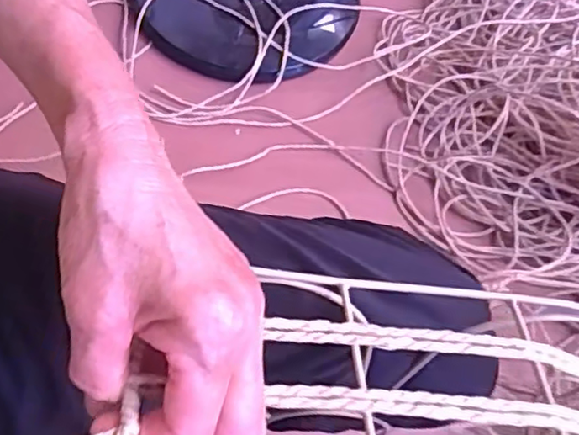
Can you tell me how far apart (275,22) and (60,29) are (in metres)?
0.700

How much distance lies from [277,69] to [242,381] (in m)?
0.705

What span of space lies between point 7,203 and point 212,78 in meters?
0.565

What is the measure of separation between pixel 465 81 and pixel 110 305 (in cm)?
76.7

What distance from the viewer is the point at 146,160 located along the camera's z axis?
23.5 cm

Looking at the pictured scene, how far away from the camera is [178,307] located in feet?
0.713

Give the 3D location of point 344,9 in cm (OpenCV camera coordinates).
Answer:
(8.5, -32.2, 95.5)

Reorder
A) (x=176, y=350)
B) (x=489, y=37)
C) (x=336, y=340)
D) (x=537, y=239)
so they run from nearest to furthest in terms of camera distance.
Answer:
(x=176, y=350)
(x=336, y=340)
(x=537, y=239)
(x=489, y=37)

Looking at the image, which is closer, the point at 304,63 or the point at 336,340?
the point at 336,340

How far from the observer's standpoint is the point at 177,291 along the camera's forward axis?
0.218m

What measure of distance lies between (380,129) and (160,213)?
737mm

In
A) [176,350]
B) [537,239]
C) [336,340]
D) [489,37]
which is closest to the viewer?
[176,350]

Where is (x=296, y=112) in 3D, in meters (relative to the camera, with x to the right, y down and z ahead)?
(0.008, -0.152, 0.896)

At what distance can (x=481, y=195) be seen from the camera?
865mm

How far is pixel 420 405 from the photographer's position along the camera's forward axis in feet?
0.900

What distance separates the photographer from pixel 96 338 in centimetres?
22.3

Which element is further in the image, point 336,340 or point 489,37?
point 489,37

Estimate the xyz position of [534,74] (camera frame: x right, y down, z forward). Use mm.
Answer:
(316, -193, 873)

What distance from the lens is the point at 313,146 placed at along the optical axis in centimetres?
88.0

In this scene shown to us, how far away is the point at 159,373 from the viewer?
253 millimetres

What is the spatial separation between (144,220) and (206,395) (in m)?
0.064

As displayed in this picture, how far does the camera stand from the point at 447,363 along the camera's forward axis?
507 mm

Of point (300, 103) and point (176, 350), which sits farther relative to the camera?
point (300, 103)
